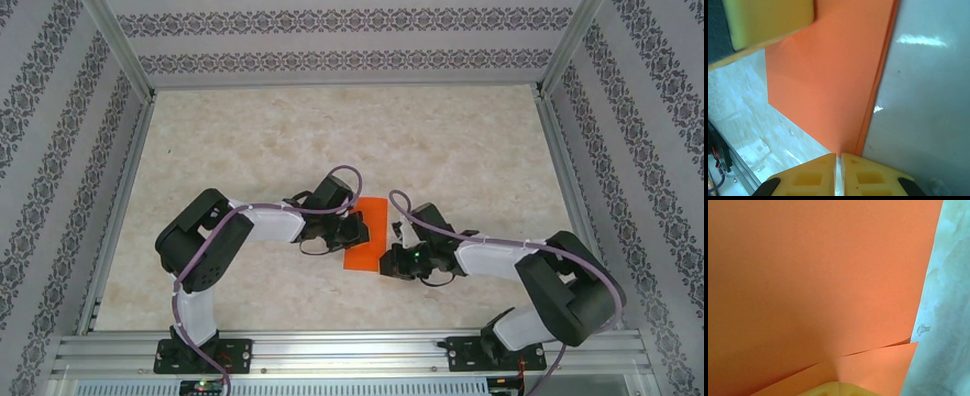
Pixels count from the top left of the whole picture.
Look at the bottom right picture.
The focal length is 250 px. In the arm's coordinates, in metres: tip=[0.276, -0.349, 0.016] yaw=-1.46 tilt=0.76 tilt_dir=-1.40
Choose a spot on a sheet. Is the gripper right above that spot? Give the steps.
Sheet: pixel (797, 262)
Going straight down, the gripper lands at: (832, 389)
Gap right in the picture ≈ -0.011 m
Gap up in the picture ≈ 0.052 m
Picture right, in the arm's axes = (cos(yaw), sin(yaw)) = (cos(-1.46), sin(-1.46)) = (0.111, -0.994)
Picture up, in the arm's axes = (-sin(yaw), cos(yaw)) = (0.994, 0.111)
Move = gap right × picture right + gap up × picture up = -0.011 × (0.111, -0.994) + 0.052 × (0.994, 0.111) = (0.050, 0.017) m
Target = tip + move = (0.276, -0.349) + (0.050, 0.017) = (0.326, -0.332) m
Length of the move = √(0.050² + 0.017²) = 0.053 m
Lined up (within 0.02 m)? 0.053 ≥ 0.02, so no
